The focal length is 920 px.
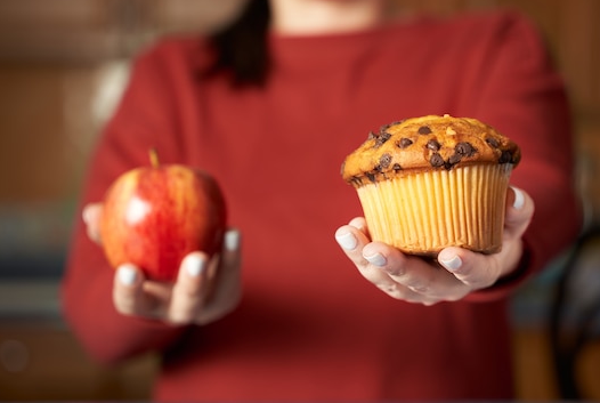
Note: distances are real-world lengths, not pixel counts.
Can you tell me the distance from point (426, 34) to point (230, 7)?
5.86ft

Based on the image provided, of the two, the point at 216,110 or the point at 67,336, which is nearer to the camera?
the point at 216,110

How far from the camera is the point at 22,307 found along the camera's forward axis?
219 cm

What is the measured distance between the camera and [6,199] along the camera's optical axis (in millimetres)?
2958

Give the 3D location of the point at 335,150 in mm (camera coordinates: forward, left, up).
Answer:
(833, -32, 46)

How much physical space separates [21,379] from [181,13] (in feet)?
3.71

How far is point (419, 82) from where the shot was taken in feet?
2.91

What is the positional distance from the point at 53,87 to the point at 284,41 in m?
2.04

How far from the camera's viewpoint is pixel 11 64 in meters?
2.88

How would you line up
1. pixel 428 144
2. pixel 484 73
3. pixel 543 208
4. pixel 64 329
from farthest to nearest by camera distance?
pixel 64 329 → pixel 484 73 → pixel 543 208 → pixel 428 144

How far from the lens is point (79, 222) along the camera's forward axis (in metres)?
0.92

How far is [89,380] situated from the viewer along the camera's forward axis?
2247 millimetres

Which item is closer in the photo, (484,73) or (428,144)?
(428,144)

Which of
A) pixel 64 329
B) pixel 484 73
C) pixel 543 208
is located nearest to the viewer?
pixel 543 208

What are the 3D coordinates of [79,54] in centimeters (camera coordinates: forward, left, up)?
(274, 65, 43)

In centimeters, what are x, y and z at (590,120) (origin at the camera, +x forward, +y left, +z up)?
(297, -94, 26)

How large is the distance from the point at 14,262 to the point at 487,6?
1641 mm

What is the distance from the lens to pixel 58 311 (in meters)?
2.17

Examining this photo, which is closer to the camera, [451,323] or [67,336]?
[451,323]

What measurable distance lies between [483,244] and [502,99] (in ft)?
0.93

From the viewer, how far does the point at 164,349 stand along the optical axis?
95 cm

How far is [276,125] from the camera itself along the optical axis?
93 centimetres

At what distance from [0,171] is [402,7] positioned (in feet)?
4.47
